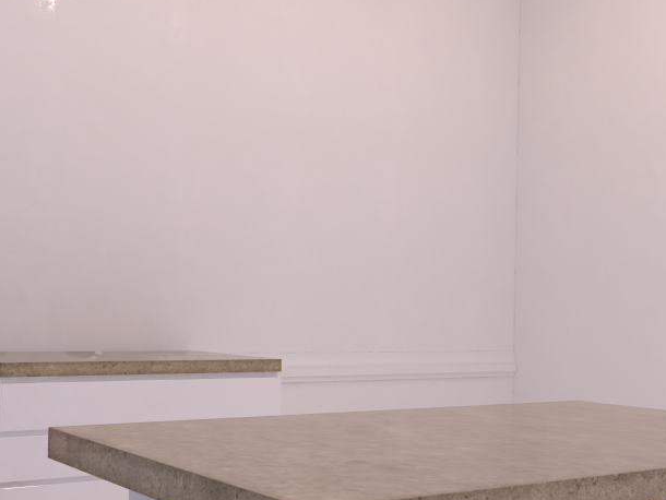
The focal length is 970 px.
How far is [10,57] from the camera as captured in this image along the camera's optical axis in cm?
364

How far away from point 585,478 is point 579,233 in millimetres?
3986

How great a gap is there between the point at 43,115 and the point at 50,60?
0.72ft

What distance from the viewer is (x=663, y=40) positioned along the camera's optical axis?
4636 mm

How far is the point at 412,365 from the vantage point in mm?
4771

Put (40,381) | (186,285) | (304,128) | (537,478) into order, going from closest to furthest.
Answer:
(537,478) → (40,381) → (186,285) → (304,128)

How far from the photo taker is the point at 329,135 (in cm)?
454

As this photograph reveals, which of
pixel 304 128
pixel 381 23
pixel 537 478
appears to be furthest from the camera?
pixel 381 23

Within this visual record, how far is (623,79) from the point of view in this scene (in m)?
4.79

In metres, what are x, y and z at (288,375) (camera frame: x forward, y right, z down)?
(4.32, -0.20, 0.56)

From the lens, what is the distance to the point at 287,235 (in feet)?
14.4

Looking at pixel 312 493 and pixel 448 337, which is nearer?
pixel 312 493

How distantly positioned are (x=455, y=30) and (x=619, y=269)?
4.78 ft

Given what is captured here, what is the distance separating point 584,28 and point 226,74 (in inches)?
75.2

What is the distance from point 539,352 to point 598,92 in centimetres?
133

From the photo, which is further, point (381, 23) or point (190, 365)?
point (381, 23)

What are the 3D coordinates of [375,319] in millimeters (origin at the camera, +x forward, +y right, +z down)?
(4668, 200, 334)

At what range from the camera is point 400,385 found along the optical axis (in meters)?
4.75

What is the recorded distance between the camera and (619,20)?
4.83 metres

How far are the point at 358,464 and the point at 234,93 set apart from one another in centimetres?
328

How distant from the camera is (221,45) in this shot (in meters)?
4.21

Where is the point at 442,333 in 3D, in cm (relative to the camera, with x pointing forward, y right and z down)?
(493, 55, 42)

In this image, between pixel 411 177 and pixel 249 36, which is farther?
pixel 411 177
